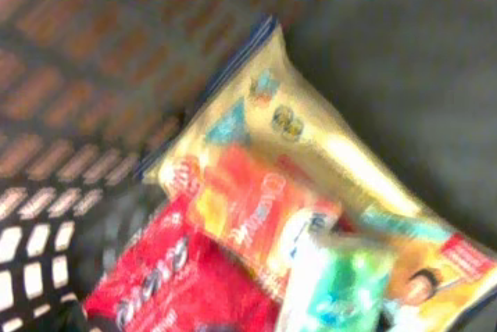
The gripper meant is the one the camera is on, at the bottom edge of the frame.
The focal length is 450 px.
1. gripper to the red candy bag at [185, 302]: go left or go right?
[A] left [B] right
A
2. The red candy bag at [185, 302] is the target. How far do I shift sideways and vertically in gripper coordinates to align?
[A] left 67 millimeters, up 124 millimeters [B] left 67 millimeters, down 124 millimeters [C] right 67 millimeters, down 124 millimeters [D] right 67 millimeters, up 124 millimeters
B
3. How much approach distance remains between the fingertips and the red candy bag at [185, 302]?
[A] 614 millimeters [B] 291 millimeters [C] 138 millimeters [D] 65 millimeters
C
